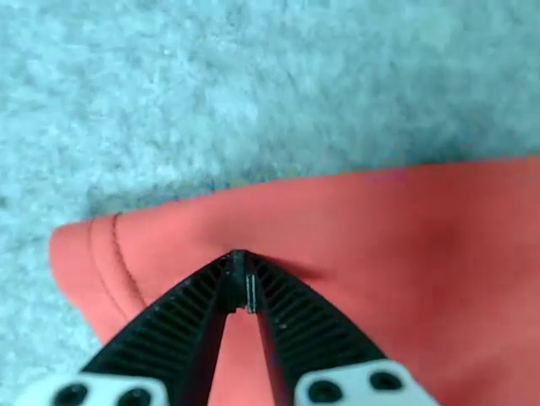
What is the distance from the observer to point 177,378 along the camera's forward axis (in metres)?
0.079

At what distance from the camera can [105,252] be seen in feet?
0.482

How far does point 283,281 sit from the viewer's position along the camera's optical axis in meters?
0.115

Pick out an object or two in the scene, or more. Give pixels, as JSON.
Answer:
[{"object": "grey table cover", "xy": [254, 85]}, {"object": "red shirt", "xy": [405, 255]}]

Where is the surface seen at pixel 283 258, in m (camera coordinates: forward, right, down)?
(0.144, 0.005, 0.021)

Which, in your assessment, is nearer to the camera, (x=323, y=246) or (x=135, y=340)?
(x=135, y=340)

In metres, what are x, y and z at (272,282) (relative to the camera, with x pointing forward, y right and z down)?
(0.114, 0.001, 0.023)

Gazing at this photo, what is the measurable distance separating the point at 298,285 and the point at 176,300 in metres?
0.035

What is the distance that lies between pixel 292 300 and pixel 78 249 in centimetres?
9.0

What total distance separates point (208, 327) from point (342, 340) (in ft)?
0.111

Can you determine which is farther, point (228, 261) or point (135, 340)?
point (228, 261)

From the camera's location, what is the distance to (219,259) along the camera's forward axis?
0.422 ft

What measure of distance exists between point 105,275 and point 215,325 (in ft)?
0.215

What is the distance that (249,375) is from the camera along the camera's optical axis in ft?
0.533

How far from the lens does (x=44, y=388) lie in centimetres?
7.0

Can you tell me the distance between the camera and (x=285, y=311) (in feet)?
0.329

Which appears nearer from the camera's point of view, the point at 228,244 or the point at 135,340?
the point at 135,340

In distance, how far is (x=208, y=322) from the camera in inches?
3.92
